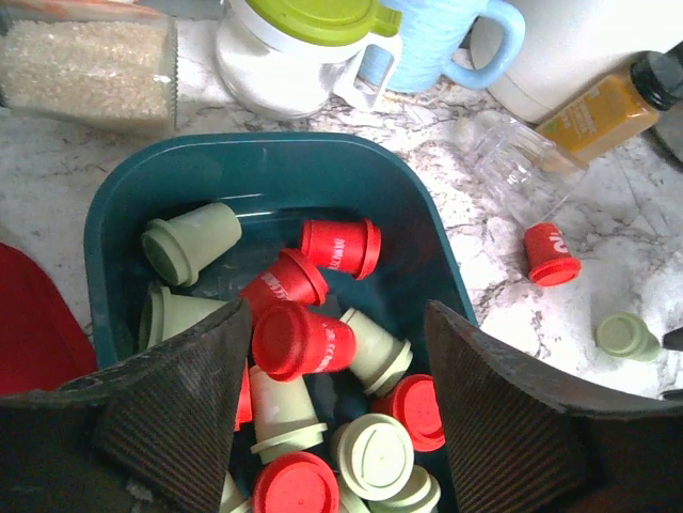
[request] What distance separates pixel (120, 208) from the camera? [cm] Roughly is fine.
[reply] about 17 cm
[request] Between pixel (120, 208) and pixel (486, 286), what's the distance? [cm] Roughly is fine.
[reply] about 24 cm
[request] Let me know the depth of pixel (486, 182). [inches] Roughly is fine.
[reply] about 13 in
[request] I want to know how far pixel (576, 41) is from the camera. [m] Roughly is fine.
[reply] about 0.31 m
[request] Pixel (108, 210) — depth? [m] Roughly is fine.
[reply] about 0.16 m
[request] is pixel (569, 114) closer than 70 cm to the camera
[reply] yep
